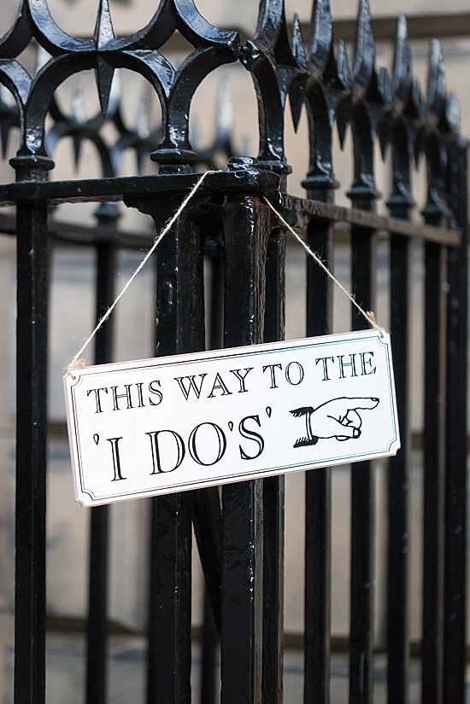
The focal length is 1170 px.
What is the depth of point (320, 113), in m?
0.835
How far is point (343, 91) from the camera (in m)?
0.862
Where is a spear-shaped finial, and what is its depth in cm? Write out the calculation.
Position in the image: (402, 61)
Edge pixels: (402, 13), (403, 101)
Size in the image = sqrt((403 - 402)^2 + (101 - 13)^2) = 88 px
Actual size ≈ 7.4 cm
Depth = focal length * actual size / size in the image = 1170 * 7.4 / 88 = 98.4 cm
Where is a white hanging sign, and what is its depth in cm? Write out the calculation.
Position in the image: (231, 415)
Edge pixels: (72, 440), (392, 389)
Size in the image = sqrt((392 - 72)^2 + (440 - 389)^2) = 324 px
Actual size ≈ 19.7 cm
Depth = focal length * actual size / size in the image = 1170 * 19.7 / 324 = 71.1 cm
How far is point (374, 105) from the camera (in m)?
0.921
